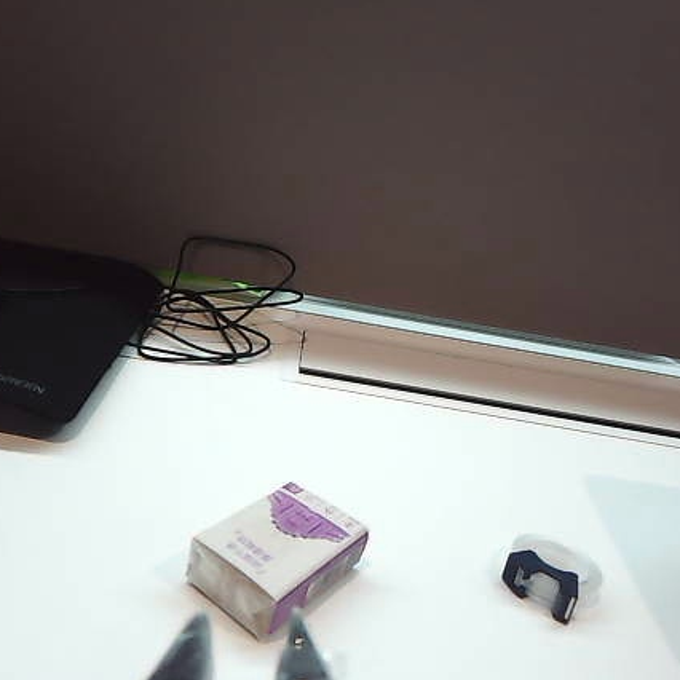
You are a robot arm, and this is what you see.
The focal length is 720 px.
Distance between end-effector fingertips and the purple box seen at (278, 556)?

0.251 m

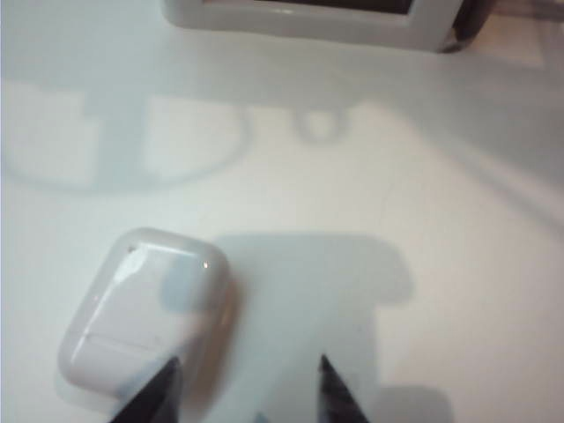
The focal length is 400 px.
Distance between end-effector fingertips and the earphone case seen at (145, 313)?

0.045 m

